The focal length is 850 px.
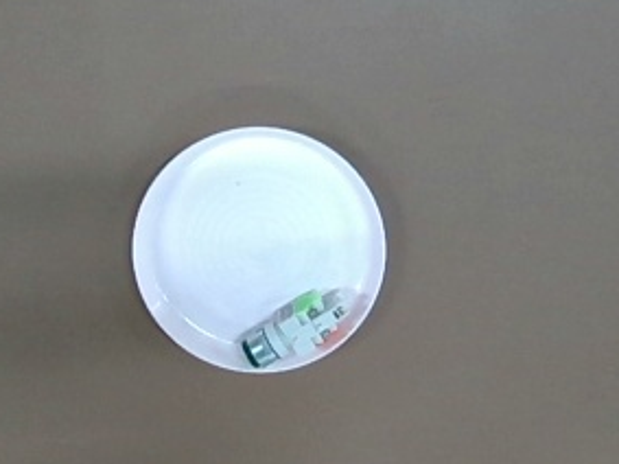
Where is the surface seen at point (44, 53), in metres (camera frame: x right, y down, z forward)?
(-0.190, -0.128, 0.599)

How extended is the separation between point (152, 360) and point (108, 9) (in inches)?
10.38

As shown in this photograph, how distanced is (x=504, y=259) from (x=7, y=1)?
40.8cm

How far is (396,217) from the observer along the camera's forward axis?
0.632 meters

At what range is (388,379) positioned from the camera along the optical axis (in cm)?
66.0

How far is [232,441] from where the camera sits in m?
0.669

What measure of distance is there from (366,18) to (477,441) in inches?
13.29

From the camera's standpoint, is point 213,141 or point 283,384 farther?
point 283,384

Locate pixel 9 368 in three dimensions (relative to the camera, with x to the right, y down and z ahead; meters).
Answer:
(-0.232, 0.106, 0.651)

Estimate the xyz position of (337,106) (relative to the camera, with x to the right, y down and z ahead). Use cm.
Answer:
(2.0, -9.1, 61.2)

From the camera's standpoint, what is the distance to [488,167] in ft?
2.050

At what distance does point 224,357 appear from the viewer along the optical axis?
638 millimetres

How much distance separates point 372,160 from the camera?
2.039ft

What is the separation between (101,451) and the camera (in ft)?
2.193

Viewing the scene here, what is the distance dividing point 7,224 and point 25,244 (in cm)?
1.9

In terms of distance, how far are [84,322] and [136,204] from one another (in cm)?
10.1

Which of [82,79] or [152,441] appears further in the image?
[152,441]

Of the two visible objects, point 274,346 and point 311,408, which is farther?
point 311,408

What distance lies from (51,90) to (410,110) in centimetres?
26.0

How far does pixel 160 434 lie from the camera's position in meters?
0.666

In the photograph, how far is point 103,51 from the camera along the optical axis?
0.599m
